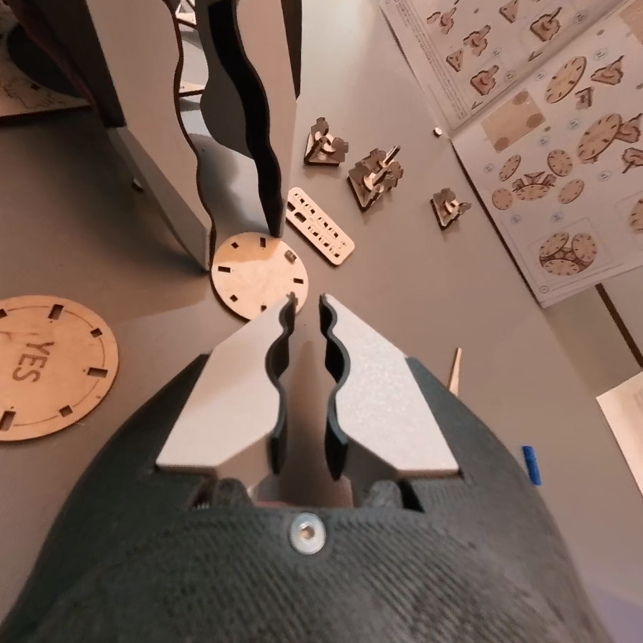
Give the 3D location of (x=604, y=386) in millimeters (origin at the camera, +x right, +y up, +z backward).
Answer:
(251, -59, -284)

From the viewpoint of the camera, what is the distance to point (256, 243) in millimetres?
167

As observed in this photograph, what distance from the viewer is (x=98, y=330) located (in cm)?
11.9

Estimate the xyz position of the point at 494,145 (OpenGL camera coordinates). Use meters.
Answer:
(0.152, 0.158, -0.281)

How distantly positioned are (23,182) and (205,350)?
105mm

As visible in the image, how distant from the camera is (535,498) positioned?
0.06 metres

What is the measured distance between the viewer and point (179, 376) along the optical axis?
3.33 inches

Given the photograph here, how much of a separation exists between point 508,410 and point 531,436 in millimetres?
25

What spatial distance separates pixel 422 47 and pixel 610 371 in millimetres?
364

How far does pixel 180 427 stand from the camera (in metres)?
0.07

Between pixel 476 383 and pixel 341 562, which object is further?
pixel 476 383

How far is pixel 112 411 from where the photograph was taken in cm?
11.4

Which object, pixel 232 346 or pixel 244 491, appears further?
pixel 232 346

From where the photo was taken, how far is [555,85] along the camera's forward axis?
0.25 meters

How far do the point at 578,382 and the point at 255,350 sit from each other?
0.30 m

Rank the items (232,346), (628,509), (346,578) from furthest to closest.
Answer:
(628,509)
(232,346)
(346,578)

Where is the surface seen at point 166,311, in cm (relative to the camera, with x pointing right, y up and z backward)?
(-7.2, 0.4, -13.5)

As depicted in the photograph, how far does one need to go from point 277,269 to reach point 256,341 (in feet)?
0.25

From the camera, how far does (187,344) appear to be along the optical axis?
5.30 inches

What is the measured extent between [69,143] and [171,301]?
9.0cm

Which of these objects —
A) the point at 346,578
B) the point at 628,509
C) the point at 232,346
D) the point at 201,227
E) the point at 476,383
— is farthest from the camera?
the point at 628,509

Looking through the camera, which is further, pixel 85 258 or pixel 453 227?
pixel 453 227

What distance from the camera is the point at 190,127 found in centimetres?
17.3
